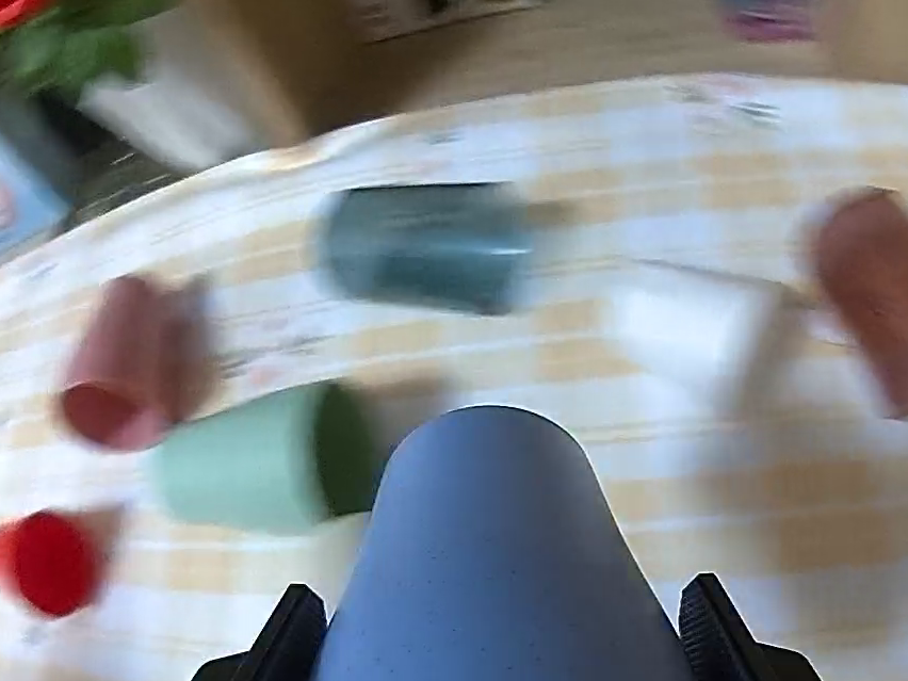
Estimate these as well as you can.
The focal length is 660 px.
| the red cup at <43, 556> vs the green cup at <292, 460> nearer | the green cup |
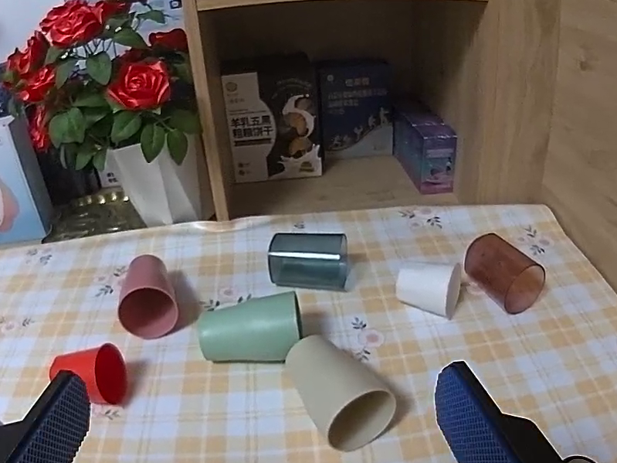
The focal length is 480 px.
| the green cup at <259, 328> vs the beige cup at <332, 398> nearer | the beige cup |
